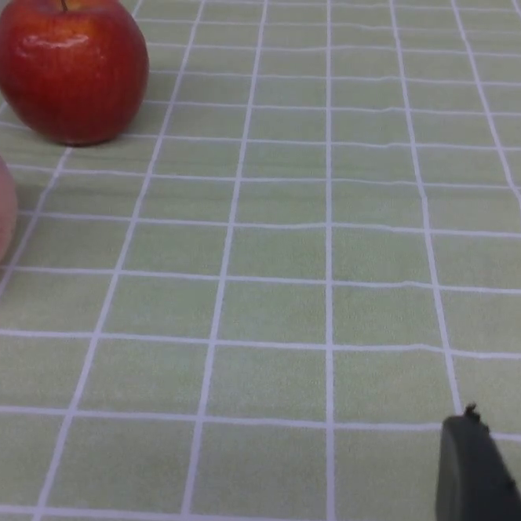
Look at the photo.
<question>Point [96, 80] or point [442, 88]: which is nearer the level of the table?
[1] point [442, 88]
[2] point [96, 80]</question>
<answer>1</answer>
